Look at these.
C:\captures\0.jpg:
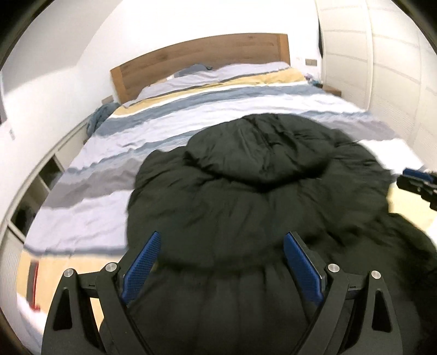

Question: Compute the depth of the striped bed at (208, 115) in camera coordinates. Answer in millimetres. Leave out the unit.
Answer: 710

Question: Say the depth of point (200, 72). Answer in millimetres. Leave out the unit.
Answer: 1244

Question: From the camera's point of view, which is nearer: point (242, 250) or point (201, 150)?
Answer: point (242, 250)

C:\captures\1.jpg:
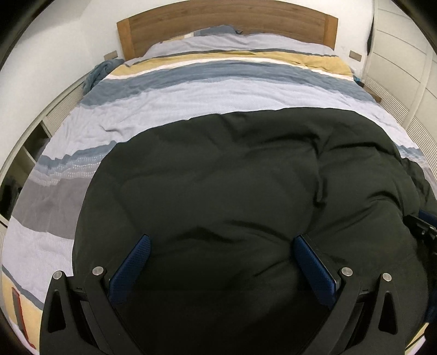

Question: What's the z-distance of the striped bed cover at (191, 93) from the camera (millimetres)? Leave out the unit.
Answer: 481

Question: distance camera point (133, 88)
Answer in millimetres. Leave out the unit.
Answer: 585

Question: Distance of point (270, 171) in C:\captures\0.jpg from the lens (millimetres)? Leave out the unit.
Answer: 231

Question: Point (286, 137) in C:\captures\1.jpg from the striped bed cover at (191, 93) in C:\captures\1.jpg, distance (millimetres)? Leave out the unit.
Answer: 450

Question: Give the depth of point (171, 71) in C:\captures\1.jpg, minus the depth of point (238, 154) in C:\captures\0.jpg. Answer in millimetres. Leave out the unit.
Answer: 402

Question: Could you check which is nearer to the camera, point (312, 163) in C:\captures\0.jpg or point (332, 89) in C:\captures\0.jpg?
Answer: point (312, 163) in C:\captures\0.jpg

